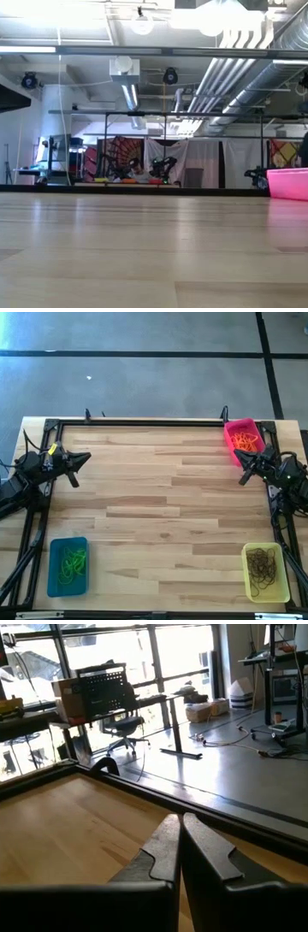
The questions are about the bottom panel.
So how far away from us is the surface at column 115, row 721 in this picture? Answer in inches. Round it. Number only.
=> 143
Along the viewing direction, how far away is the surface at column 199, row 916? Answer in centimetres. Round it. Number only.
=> 8
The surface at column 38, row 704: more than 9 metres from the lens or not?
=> no
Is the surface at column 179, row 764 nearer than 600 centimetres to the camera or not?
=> yes
